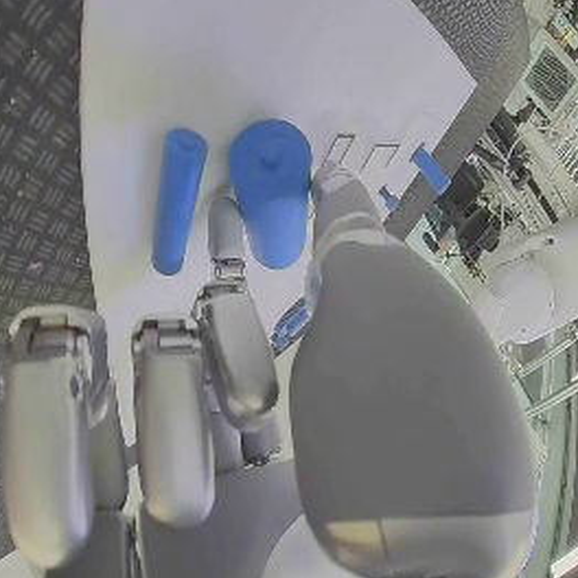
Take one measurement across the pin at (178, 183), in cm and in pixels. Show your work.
True span ≈ 4.9 cm
Opposite edges: (161, 272), (189, 130)
Span in pixels = √((189 - 161)² + (272 - 130)²) = 145 px
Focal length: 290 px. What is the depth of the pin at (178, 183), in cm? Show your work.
Distance from the camera = focal length · true span / span in pixels = 290 · 4.9 / 145 = 9.8 cm
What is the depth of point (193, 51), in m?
0.08
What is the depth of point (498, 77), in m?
0.34
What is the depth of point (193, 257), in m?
0.15
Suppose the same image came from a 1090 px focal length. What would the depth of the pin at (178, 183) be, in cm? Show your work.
Distance from the camera = focal length · true span / span in pixels = 1090 · 4.9 / 145 = 36.8 cm
